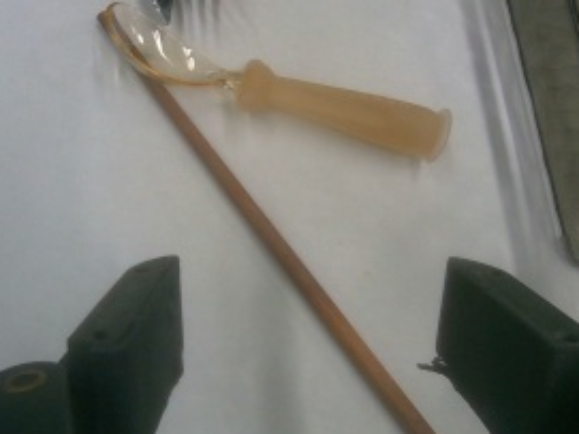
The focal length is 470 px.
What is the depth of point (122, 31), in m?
0.174
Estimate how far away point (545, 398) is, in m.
0.068
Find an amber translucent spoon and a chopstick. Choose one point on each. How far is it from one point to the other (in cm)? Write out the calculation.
Amber translucent spoon: pixel (389, 122), depth ~ 17.8 cm
Chopstick: pixel (417, 430), depth ~ 16.4 cm
Offset in the image plane ~ 11.3 cm
Depth offset = 17.8 - 16.4 = 1.4 cm
Total distance = sqrt(offset in the image plane**2 + depth offset**2) = sqrt(11.3**2 + 1.4**2) = 11.4 cm
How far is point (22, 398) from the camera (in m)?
0.062
